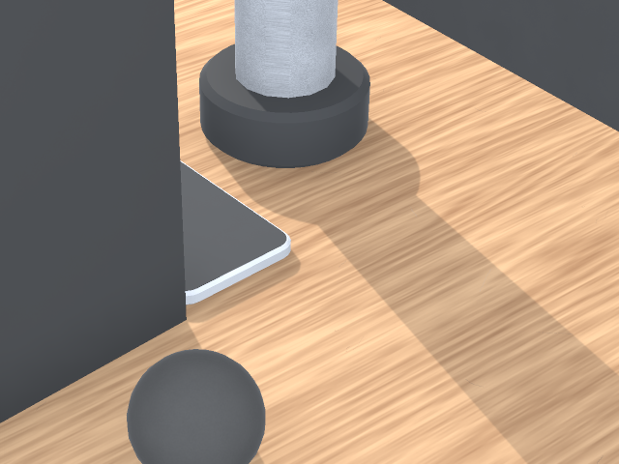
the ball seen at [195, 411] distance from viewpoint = 513 mm.
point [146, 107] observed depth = 552 mm.
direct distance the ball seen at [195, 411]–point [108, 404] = 84 mm.
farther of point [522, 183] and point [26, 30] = Point [522, 183].
